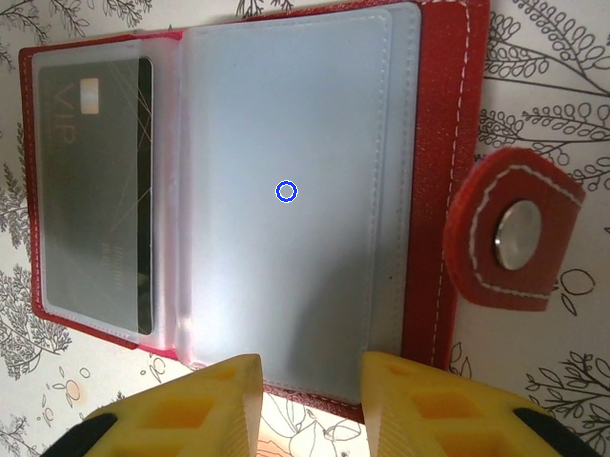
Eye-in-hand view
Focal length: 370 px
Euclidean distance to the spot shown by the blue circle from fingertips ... 46 mm
